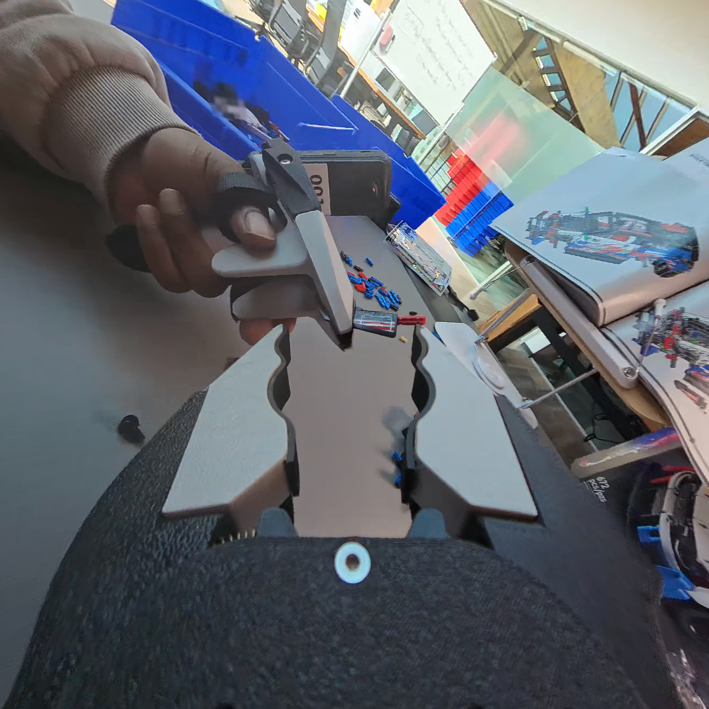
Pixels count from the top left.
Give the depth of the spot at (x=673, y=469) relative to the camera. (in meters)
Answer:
Close to 0.394 m.
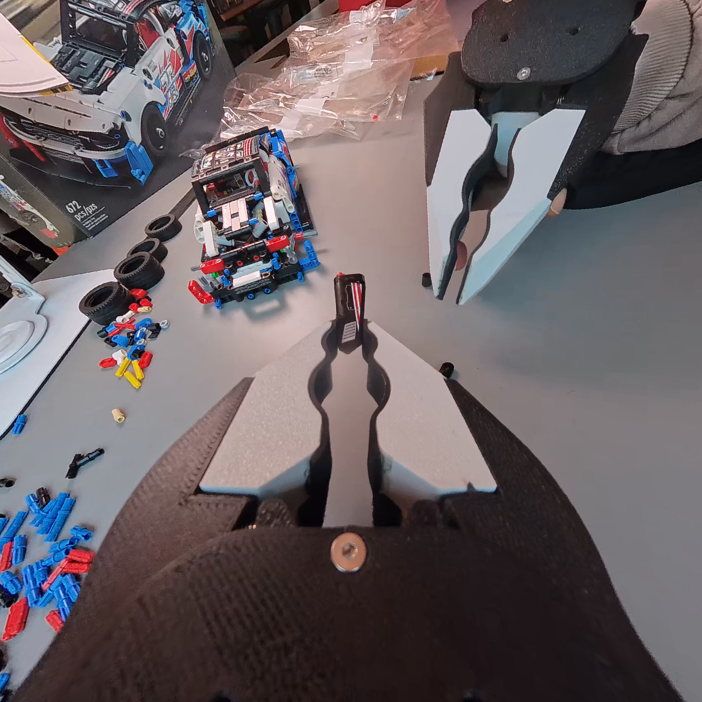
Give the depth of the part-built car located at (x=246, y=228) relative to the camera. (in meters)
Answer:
Close to 0.262 m.
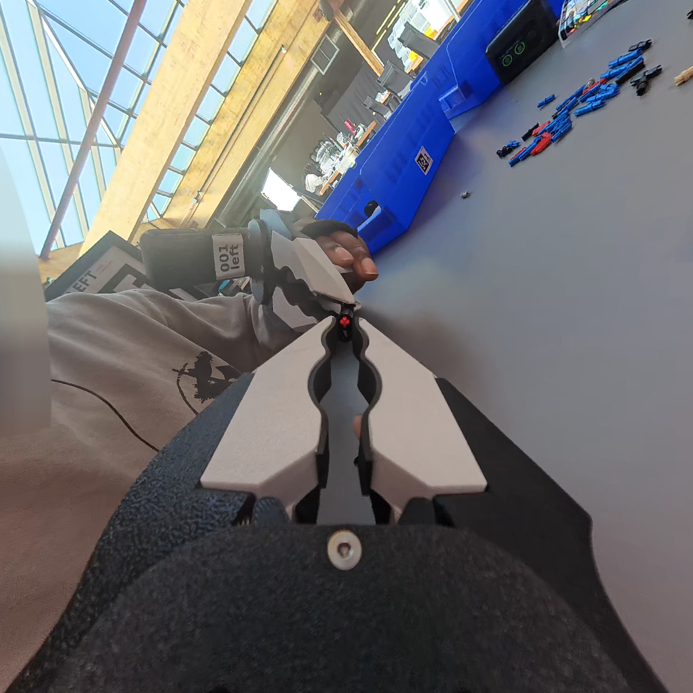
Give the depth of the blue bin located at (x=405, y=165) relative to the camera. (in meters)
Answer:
Close to 0.426 m.
